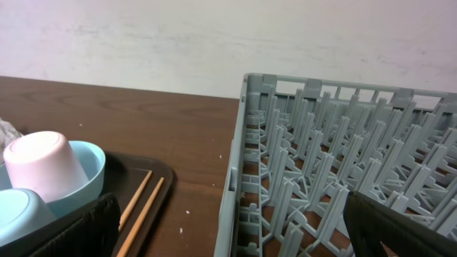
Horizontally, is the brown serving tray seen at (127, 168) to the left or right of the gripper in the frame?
left
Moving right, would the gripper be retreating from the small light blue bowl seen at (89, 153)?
yes
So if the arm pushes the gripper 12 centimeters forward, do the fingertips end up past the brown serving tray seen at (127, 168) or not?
no
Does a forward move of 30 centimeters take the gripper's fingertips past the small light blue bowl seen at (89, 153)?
yes
